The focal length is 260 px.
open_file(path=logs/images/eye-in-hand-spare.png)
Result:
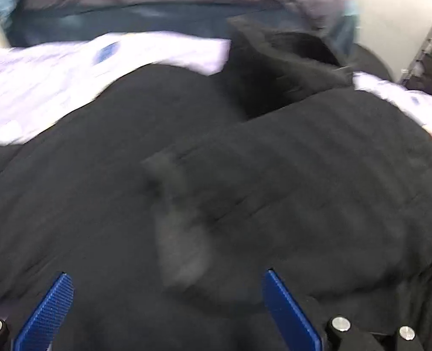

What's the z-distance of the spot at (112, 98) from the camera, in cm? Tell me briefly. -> 26.5 centimeters or so.
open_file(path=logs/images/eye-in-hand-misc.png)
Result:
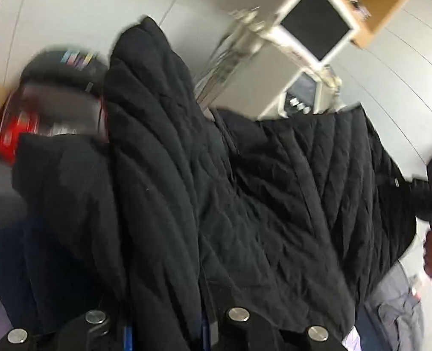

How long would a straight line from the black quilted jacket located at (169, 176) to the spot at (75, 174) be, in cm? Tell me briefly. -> roughly 3.5 centimeters
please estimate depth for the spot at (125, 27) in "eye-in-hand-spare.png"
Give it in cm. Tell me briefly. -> Close to 77.0 centimeters.
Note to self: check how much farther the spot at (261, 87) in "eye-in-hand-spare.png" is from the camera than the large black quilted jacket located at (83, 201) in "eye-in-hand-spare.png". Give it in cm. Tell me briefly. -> The spot at (261, 87) in "eye-in-hand-spare.png" is farther by 7.3 centimeters.
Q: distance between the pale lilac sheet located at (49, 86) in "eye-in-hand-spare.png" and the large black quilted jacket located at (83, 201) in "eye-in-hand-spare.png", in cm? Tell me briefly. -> Approximately 24.6 centimeters.
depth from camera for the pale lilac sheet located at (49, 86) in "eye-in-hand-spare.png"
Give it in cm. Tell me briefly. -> 31.7 centimeters from the camera.
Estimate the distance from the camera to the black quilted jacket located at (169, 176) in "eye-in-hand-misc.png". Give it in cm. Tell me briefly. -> About 9.2 centimeters.
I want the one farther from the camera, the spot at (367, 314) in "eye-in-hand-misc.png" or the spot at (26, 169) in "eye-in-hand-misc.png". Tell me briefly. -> The spot at (367, 314) in "eye-in-hand-misc.png" is more distant.
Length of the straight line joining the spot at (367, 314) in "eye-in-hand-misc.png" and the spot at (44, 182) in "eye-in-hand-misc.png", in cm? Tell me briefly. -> I get 118.4 centimeters.
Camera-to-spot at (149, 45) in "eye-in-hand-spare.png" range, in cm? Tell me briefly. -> The camera is 37.9 centimeters from the spot at (149, 45) in "eye-in-hand-spare.png".
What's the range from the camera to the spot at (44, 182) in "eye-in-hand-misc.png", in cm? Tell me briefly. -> That's 8.5 centimeters.
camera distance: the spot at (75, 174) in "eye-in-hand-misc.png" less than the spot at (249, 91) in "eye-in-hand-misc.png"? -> Yes
